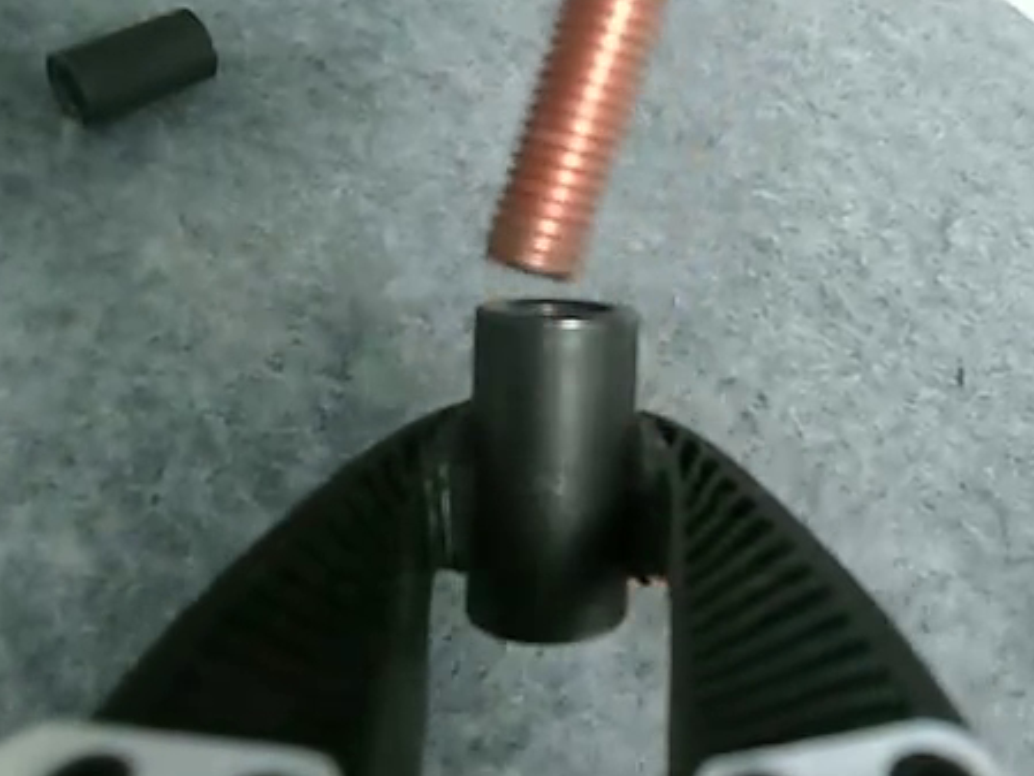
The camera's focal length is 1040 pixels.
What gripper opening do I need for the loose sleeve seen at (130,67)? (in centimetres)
I'd put it at 1.9 cm.

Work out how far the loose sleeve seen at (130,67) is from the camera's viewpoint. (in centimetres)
Around 23.3 cm.

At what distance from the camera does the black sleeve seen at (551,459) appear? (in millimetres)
That's 112 mm.

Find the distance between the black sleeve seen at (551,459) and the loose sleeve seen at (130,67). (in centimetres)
Best guess: 16.9 cm.

